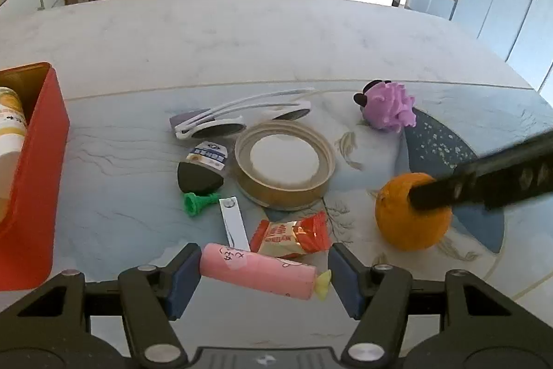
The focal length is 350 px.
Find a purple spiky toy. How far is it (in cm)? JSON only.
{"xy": [389, 105], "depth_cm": 30.0}
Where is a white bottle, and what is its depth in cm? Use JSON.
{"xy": [2, 139], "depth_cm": 19.7}
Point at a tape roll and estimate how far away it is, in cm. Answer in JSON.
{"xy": [285, 165], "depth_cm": 25.5}
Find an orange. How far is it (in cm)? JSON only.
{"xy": [412, 218], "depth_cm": 20.6}
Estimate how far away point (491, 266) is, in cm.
22.7
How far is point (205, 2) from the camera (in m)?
0.516
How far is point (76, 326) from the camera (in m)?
0.063
